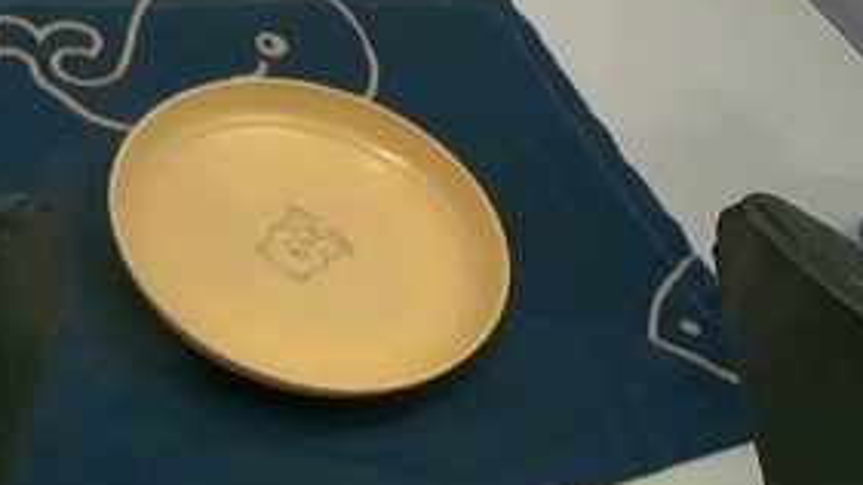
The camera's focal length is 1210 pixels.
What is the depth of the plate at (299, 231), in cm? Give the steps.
Real span ≈ 19.8 cm
Opposite edges: (111, 172), (504, 303)
Span in the image = √((504 - 111)² + (303 - 172)²) = 414 px
Depth = focal length × real span / span in the image = 1210 × 19.8 / 414 = 57.9 cm
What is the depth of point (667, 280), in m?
0.67
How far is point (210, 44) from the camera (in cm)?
68.5
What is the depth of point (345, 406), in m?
0.53
